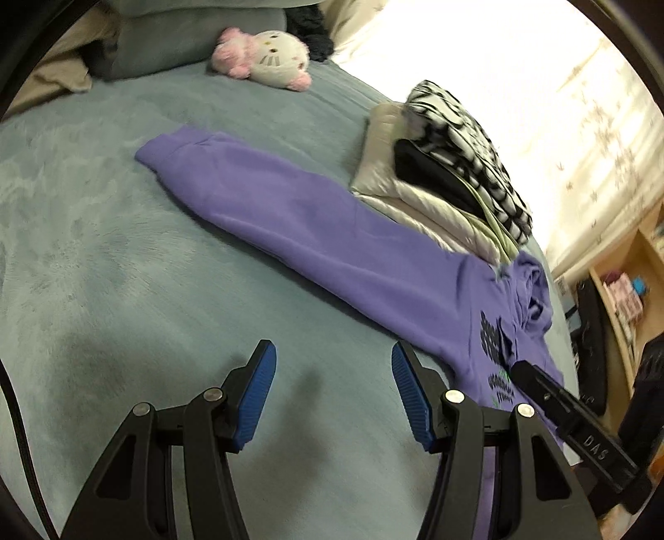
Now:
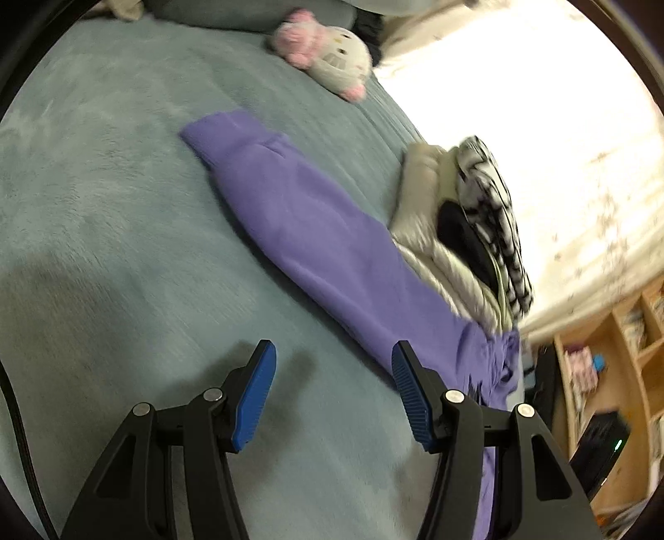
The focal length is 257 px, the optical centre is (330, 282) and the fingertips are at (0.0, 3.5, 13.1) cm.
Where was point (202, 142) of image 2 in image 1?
[149, 157]
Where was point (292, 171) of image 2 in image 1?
[221, 155]
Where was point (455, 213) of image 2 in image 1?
[404, 147]
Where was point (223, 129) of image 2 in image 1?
[163, 143]
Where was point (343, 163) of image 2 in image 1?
[290, 141]
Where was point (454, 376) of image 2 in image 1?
[455, 311]
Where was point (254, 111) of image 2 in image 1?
[198, 124]
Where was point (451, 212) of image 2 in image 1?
[400, 147]
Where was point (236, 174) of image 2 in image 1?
[172, 169]
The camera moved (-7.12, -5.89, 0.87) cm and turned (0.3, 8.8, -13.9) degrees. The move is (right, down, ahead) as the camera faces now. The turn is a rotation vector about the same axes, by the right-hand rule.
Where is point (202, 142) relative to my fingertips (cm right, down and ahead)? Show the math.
Same point in image 1: (149, 157)
Lens distortion: too large to triangulate
Depth ≈ 13.5 cm
Right of the camera ≈ -8.4 cm
Down from the camera ≈ -9.2 cm
From the fingertips = (right, down, depth) - fingertips = (-8.4, -9.2, 13.5) - (0.0, 3.5, 13.1) = (-8.4, -12.7, 0.4) cm
Between the fingers? no
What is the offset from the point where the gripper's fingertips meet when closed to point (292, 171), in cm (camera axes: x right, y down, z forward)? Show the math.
Same point in image 1: (221, 155)
Lens distortion: too large to triangulate
Depth ≈ 19.0 cm
Right of the camera ≈ -3.0 cm
Down from the camera ≈ -8.9 cm
From the fingertips = (right, down, depth) - fingertips = (-3.0, -8.9, 19.0) - (0.0, 3.5, 13.1) = (-3.0, -12.4, 5.9) cm
Between the fingers? no
